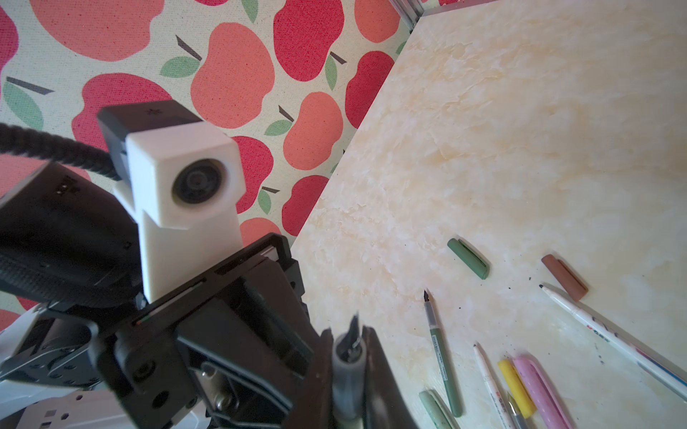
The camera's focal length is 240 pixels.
Would the sage green pen remain out ahead of the end effector after it moves 80 millimetres forward?
Yes.
Relative to the TCP, is the brown cap off to the right?
Yes.
what depth is the brown cap at
Measure in mm.
219 millimetres.
In order to align with the sage green pen, should the arm translate left or right?
Right.
